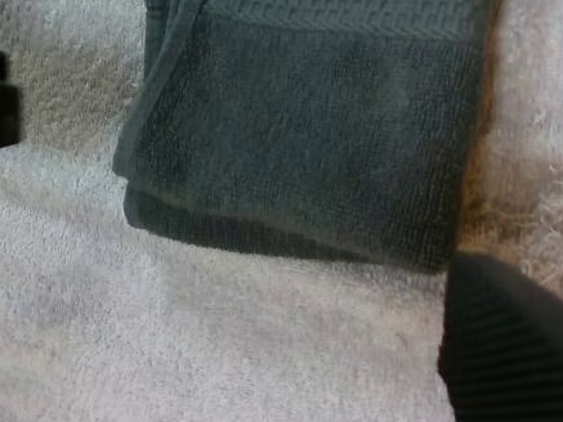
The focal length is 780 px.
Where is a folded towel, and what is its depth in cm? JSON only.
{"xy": [335, 121], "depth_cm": 31.2}
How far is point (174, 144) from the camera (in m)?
0.344
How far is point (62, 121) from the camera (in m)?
0.411
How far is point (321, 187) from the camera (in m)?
0.311
